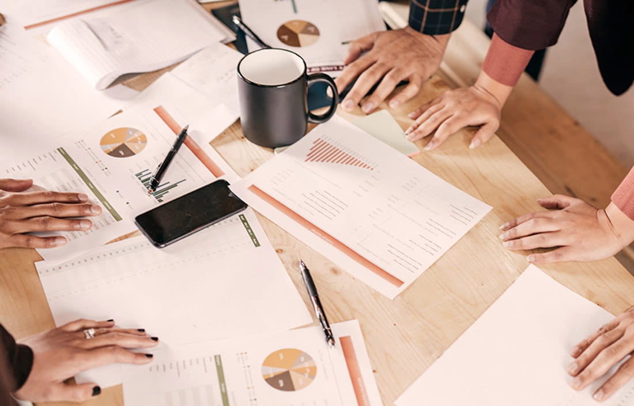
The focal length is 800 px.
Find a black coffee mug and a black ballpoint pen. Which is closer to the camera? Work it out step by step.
Black coffee mug: pixel (278, 96), depth ≈ 103.5 cm
Black ballpoint pen: pixel (316, 303), depth ≈ 93.9 cm
Depths: 93.9 < 103.5
Closer to the camera: black ballpoint pen
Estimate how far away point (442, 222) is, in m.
1.04
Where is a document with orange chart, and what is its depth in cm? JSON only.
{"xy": [361, 205], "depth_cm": 104.5}
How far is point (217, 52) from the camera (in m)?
1.26
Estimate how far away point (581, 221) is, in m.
1.03
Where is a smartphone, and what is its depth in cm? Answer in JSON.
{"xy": [189, 214], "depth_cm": 102.0}
